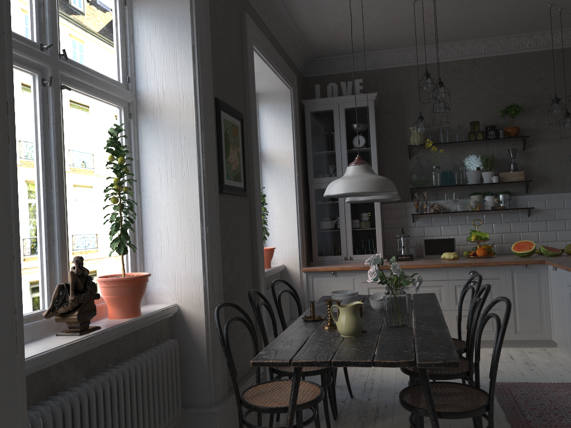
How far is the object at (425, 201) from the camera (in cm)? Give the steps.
Endpoints: (425, 191), (425, 213)
True size ~ 26.0 cm
Apparent size = 213 - 191 = 22 px
Focal length ~ 490 px
Depth = focal length * true size / apparent size = 490 * 26.0 / 22 = 579.1 cm
